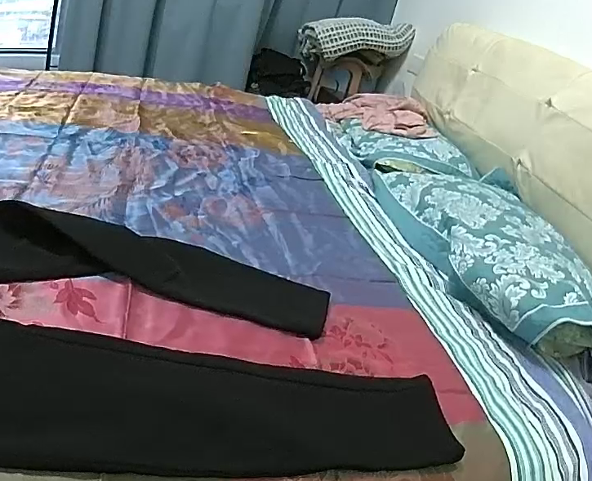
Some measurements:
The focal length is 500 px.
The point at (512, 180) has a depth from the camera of 4.5 feet.
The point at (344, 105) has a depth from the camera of 6.6 feet.
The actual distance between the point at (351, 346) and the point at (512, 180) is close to 3.1 feet.
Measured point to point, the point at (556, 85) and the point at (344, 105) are 3.0 feet apart.
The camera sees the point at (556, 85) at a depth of 4.2 feet.
